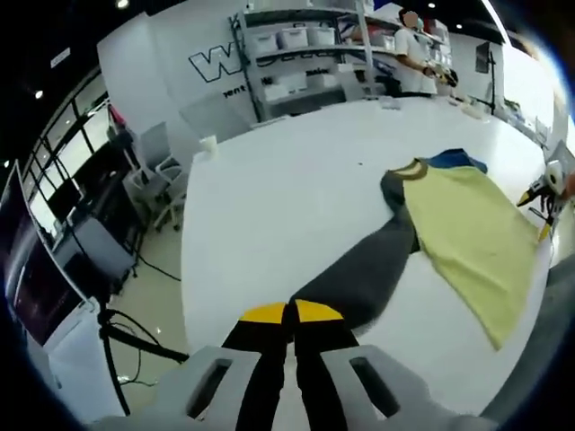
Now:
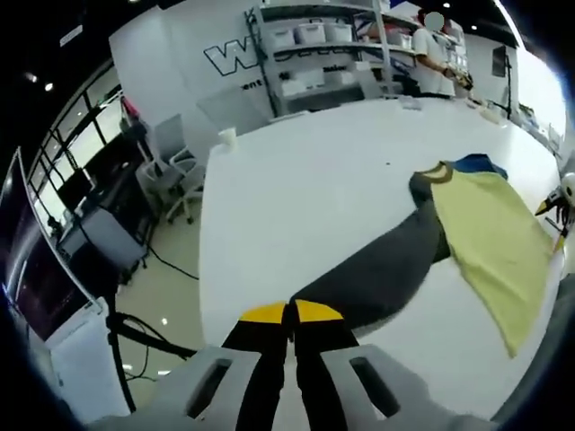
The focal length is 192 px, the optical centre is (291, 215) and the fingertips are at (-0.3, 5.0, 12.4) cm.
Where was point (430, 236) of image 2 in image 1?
[407, 234]
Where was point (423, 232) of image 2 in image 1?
[401, 229]
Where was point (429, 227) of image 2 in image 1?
[405, 224]
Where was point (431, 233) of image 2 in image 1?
[407, 230]
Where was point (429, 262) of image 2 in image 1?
[404, 260]
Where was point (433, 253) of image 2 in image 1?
[409, 251]
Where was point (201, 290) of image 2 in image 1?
[184, 291]
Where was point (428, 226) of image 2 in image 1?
[404, 224]
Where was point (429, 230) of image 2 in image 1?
[406, 227]
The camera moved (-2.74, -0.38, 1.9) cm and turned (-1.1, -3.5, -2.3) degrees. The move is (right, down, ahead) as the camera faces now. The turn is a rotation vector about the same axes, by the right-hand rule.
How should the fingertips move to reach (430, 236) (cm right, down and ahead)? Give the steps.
Same point in image 1: (407, 234)
Lens distortion: too large to triangulate
Estimated depth: about 22.9 cm
Right of the camera: about 20.8 cm
Down from the camera: about 3.1 cm
From the fingertips = (right, down, depth) - fingertips = (20.8, 3.1, 22.9) - (-0.3, 5.0, 12.4) = (21.1, -1.9, 10.5) cm
Between the fingers? no
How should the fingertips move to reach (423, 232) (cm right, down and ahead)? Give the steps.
Same point in image 1: (401, 229)
Lens distortion: too large to triangulate
Estimated depth: about 23.0 cm
Right of the camera: about 19.3 cm
Down from the camera: about 2.4 cm
From the fingertips = (right, down, depth) - fingertips = (19.3, 2.4, 23.0) - (-0.3, 5.0, 12.4) = (19.6, -2.6, 10.6) cm
Between the fingers? no
